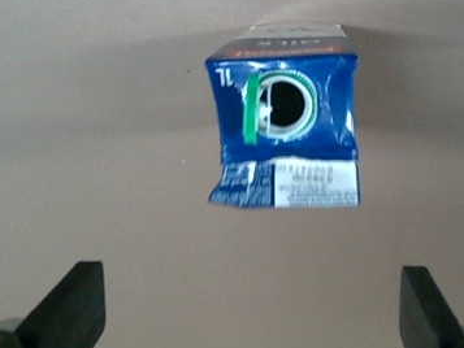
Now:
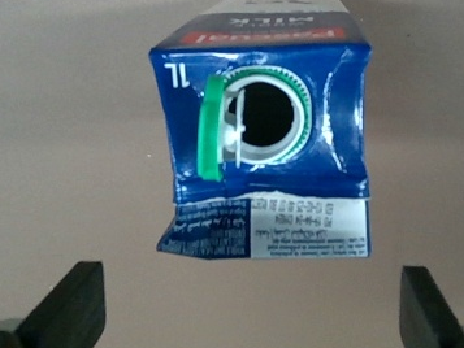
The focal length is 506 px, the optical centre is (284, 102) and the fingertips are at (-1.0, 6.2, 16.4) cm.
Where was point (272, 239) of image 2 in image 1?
[290, 193]
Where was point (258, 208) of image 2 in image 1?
[280, 171]
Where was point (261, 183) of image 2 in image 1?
[282, 152]
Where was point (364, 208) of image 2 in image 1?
[355, 169]
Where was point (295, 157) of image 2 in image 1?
[306, 133]
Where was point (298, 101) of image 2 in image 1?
[308, 95]
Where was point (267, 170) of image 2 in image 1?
[286, 143]
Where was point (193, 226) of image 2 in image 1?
[234, 183]
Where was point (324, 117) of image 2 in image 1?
[326, 105]
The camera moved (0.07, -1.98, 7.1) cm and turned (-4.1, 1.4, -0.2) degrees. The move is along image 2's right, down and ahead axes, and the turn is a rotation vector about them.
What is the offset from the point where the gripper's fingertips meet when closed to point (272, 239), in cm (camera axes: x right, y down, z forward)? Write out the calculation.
In image 1: (290, 193)
Lens distortion: small
Corrected for the turn = (290, 193) rotated by (4.1, -1.4, 0.2) degrees = (277, 156)
Disparity in y = 156 - 239 = -83 px
Pixels from centre = 156 - 102 = 54 px
Depth = (focal length * move down - pixels from centre * move ahead) / disparity = (506 * (-1.98) - 54 * 7.1) / (-83) = (-1001.88 - 383.4) / (-83) = -1385.28 / (-83) = 16.7 cm
Right of the camera = (x - centre x) * depth / focal length = (272 - 284) * 16.7 / 506 = -0.4 cm
Down from the camera = (y - centre y) * depth / focal length = (239 - 102) * 16.7 / 506 = 4.5 cm
From the fingertips = (right, down, depth) - fingertips = (-0.4, 4.5, 16.7) - (-1.0, 6.2, 16.4) = (0.6, -1.7, 0.3) cm
If I closed now, would that point be between the fingertips? maybe
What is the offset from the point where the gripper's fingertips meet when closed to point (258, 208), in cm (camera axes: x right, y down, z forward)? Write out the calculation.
In image 1: (280, 171)
Lens distortion: small
Corrected for the turn = (280, 171) rotated by (4.1, -1.4, 0.2) degrees = (268, 134)
Disparity in y = 134 - 208 = -74 px
Pixels from centre = 134 - 102 = 32 px
Depth = (focal length * move down - pixels from centre * move ahead) / disparity = (506 * (-1.98) - 32 * 7.1) / (-74) = (-1001.88 - 227.2) / (-74) = -1229.08 / (-74) = 16.6 cm
Right of the camera = (x - centre x) * depth / focal length = (258 - 284) * 16.6 / 506 = -0.9 cm
Down from the camera = (y - centre y) * depth / focal length = (208 - 102) * 16.6 / 506 = 3.5 cm
From the fingertips = (right, down, depth) - fingertips = (-0.9, 3.5, 16.6) - (-1.0, 6.2, 16.4) = (0.1, -2.7, 0.2) cm
If I closed now, would that point be between the fingertips? no
